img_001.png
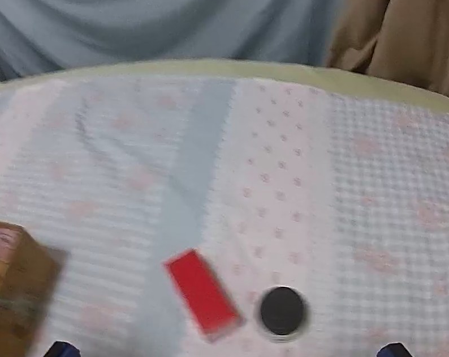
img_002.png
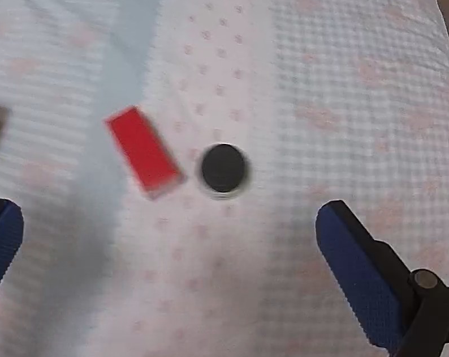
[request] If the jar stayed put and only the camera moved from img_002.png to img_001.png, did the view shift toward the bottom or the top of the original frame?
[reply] the top
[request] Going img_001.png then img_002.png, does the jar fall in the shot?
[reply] no
